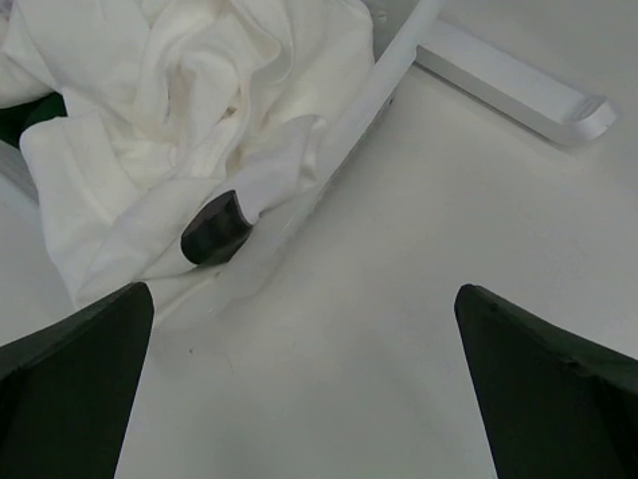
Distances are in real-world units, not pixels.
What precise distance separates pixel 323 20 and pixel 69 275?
0.650ft

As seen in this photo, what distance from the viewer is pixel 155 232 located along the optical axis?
0.246 metres

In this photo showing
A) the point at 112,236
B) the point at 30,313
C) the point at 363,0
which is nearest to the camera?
the point at 112,236

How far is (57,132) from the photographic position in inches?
11.47

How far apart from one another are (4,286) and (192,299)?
0.268m

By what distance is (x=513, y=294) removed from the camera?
0.324 m

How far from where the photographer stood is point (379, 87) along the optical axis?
10.95 inches

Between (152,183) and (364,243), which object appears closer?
(152,183)

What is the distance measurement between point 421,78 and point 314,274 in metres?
0.169

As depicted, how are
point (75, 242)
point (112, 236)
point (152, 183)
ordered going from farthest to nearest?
point (152, 183)
point (75, 242)
point (112, 236)

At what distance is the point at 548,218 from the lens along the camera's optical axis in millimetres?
334

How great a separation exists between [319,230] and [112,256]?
163 mm

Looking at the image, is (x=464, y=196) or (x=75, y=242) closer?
(x=75, y=242)

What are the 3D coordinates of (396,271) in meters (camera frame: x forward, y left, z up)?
(0.349, -0.052, -0.021)

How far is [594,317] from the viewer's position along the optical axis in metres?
0.307

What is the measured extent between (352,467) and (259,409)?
0.070 m

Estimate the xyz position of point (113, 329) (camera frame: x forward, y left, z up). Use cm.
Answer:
(12.0, 4.7, -2.1)

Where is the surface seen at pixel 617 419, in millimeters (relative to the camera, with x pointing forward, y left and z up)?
(75, -43, -26)

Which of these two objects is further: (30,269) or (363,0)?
(30,269)

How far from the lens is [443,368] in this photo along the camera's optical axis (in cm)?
32.0

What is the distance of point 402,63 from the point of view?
28.1 cm

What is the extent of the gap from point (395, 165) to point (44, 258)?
29.8 centimetres

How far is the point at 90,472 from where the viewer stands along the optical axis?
4.24 inches
